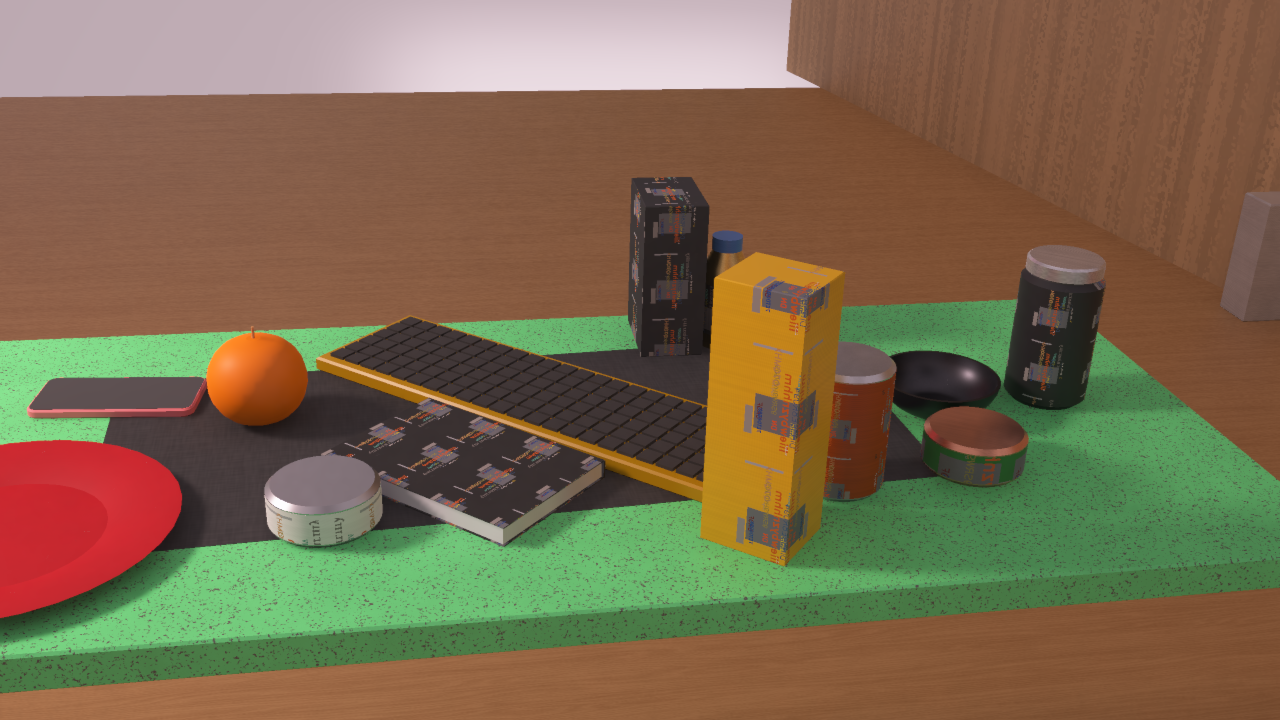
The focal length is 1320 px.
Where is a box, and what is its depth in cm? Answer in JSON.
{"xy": [769, 404], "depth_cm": 91.7}
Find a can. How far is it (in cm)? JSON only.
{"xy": [974, 446], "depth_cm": 106.3}
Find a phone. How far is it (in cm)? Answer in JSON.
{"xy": [118, 397], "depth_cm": 115.9}
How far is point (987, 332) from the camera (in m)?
1.369
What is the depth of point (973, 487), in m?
1.073
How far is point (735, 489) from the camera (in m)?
0.958
